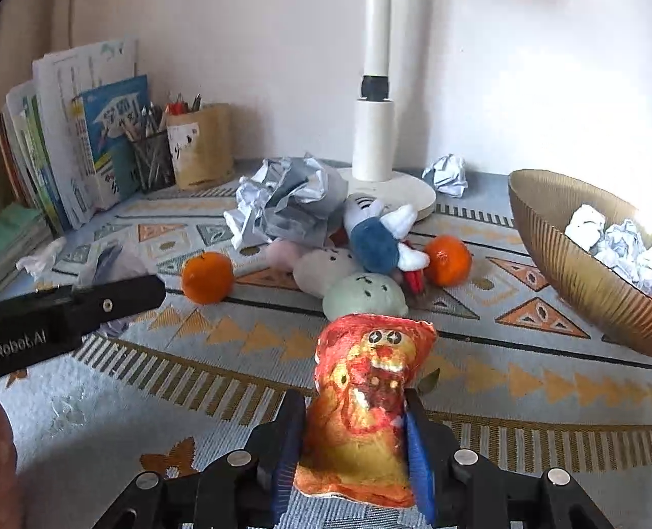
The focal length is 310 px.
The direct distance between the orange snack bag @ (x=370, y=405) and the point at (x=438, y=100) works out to 39.8 centimetres.
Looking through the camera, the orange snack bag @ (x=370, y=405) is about 9.3 centimetres away.
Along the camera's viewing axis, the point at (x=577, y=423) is 11.9 centimetres out.
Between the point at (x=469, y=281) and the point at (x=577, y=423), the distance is 13.7 centimetres.
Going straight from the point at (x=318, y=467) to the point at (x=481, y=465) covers 5.2 centimetres.
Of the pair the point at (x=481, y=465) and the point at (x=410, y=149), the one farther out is the point at (x=410, y=149).
